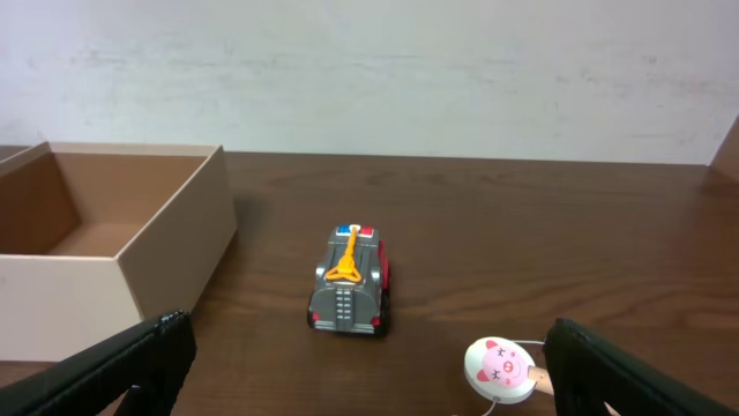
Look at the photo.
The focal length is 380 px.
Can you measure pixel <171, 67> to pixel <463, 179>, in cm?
46.2 cm
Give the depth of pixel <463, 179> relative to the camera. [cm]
55.1 cm
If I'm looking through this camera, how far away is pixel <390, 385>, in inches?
10.5 in
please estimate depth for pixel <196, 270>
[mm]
335 mm
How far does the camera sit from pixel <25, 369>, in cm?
27.3 cm
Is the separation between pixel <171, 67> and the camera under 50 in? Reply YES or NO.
YES
